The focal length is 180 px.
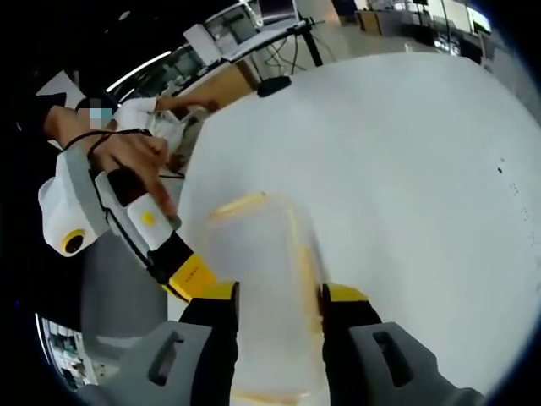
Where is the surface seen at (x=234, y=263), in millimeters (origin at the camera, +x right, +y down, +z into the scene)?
(-56, 75, 220)

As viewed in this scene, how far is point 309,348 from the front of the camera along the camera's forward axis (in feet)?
0.447

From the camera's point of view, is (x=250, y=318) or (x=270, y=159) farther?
(x=270, y=159)

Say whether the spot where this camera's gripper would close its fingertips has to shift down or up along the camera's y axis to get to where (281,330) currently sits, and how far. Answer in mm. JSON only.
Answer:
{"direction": "down", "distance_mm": 77}

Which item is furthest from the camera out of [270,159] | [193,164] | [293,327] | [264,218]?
[193,164]

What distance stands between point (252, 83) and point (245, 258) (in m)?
1.816

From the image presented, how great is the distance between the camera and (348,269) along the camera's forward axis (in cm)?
16.1

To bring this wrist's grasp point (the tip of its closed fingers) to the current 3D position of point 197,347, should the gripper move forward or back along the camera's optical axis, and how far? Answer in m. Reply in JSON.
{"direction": "back", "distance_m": 0.086}

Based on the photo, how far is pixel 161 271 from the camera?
8.6cm

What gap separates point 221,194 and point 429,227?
0.304m

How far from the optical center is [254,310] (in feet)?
0.587

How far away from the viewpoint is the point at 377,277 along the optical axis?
0.474 ft

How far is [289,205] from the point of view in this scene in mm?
226

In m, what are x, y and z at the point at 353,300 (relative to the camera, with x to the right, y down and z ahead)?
(0.039, 0.048, 0.076)

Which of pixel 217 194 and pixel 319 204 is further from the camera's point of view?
pixel 217 194

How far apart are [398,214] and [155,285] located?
406 millimetres

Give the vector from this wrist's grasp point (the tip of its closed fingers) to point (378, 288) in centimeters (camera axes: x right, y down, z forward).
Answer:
(8.5, 2.4, 1.2)

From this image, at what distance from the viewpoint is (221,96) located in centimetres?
148.1

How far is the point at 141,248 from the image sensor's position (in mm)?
82

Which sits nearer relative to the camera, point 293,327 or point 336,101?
point 293,327

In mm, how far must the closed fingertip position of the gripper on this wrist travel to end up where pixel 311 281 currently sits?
55

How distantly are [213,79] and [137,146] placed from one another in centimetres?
174.0

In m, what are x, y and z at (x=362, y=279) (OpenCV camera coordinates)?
(0.083, 0.072, 0.151)

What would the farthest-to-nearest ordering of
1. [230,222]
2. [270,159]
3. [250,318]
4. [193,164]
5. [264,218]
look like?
1. [193,164]
2. [270,159]
3. [230,222]
4. [264,218]
5. [250,318]

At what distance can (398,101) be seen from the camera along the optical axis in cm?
22.9

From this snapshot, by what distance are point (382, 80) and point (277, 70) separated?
0.663m

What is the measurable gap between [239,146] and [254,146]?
0.040 m
